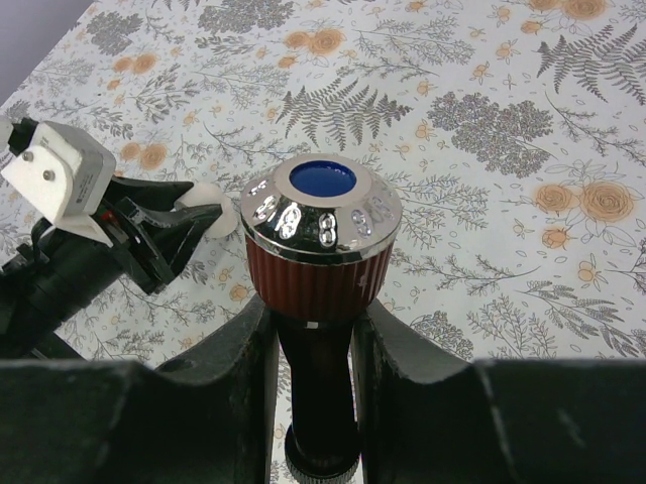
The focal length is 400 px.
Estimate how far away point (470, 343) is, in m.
0.325
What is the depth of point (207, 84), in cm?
52.8
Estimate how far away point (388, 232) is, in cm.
8.8
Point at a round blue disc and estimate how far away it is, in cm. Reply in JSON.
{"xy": [317, 178], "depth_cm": 9.4}
